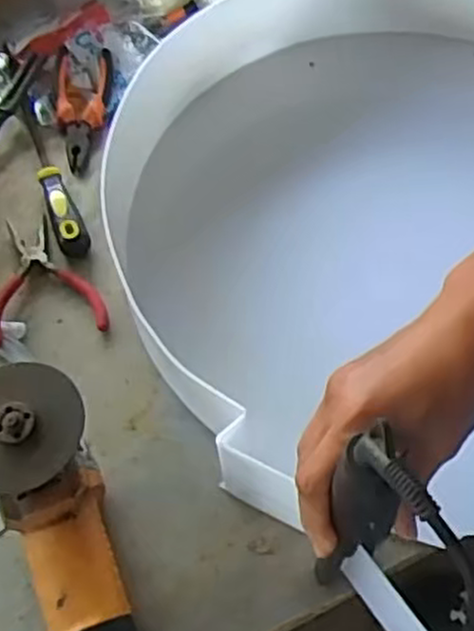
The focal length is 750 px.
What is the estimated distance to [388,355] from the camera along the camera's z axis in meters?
0.41

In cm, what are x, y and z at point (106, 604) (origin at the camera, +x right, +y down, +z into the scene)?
(-8.8, 19.7, 52.9)

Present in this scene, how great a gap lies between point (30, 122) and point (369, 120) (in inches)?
15.51

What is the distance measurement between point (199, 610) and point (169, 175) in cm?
50.8

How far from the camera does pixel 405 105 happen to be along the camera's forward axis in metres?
0.89

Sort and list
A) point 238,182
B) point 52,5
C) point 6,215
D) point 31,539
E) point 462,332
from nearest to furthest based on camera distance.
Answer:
point 462,332 → point 31,539 → point 6,215 → point 52,5 → point 238,182

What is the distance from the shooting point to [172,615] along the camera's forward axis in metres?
0.58

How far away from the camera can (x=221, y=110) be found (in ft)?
2.84

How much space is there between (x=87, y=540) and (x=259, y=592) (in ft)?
0.45

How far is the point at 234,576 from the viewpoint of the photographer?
0.59m

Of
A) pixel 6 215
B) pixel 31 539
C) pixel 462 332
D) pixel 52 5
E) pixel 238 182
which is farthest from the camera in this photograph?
pixel 238 182

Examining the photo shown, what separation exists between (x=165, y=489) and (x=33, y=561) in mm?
115

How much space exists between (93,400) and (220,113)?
0.39 metres

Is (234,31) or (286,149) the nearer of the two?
(234,31)

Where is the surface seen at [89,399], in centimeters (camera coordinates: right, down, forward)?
(-12.7, 7.2, 66.7)

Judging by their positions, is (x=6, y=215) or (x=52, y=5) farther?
(x=52, y=5)

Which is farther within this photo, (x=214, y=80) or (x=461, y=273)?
(x=214, y=80)

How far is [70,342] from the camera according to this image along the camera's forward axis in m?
0.69

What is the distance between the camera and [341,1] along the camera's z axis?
79.6 cm

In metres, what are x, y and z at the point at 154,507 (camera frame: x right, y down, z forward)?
(-0.065, 0.152, 0.612)

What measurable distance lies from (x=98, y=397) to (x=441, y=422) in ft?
1.14

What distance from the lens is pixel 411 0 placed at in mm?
796

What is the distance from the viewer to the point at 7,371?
0.57m
